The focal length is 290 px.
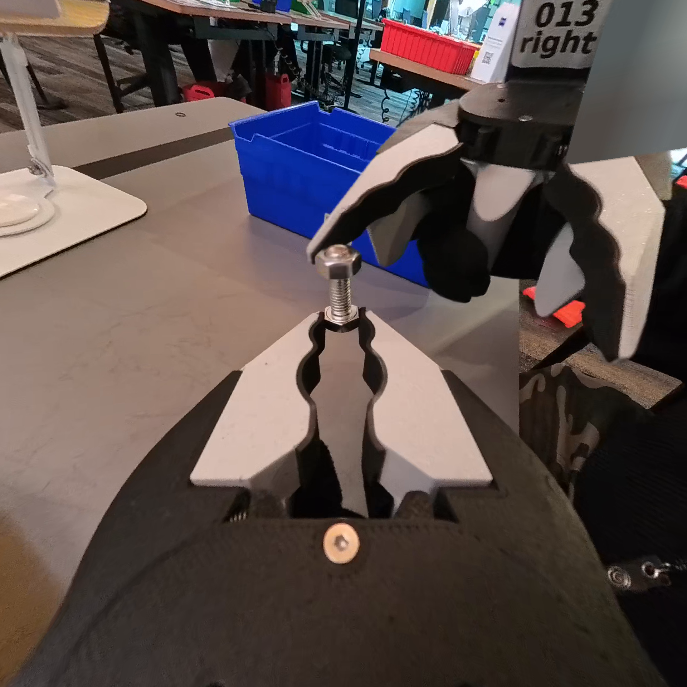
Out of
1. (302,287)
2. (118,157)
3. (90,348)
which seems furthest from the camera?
(118,157)

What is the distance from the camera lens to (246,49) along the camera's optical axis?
2.451 meters

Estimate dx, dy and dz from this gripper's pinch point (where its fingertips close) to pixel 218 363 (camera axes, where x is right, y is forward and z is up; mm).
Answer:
(-106, 91, -32)

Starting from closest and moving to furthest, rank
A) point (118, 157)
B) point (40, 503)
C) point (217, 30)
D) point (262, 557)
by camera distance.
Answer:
1. point (262, 557)
2. point (40, 503)
3. point (118, 157)
4. point (217, 30)

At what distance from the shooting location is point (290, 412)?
0.260ft

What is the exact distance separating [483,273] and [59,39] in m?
5.579

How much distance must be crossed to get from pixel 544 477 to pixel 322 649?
5.4 centimetres

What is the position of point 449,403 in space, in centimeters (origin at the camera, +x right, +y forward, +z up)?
(3.0, 8.2, -1.7)

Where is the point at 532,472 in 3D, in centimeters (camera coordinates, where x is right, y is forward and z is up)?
(4.2, 6.4, -2.9)

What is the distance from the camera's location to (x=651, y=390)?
1386mm

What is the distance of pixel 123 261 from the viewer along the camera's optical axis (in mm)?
297

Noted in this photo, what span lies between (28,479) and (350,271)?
0.226m

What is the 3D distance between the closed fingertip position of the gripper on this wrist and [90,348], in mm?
218

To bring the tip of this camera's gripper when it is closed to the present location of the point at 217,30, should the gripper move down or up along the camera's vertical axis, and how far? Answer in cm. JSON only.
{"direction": "up", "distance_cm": 197.7}

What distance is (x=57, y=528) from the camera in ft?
0.523

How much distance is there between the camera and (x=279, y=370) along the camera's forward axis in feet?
0.308

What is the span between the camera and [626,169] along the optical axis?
0.111 m

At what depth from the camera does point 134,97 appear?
253.5 centimetres

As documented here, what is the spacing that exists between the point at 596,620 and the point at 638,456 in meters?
0.257

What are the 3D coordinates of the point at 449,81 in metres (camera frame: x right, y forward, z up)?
(0.486, 1.321, 1.200)

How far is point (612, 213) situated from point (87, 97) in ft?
12.200

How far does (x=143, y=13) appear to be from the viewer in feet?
5.472

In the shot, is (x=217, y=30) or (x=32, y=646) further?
(x=217, y=30)

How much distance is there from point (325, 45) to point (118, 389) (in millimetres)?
4932

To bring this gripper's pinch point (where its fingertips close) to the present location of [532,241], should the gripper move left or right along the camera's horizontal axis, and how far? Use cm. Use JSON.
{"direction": "right", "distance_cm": 10.9}

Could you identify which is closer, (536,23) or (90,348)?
(536,23)
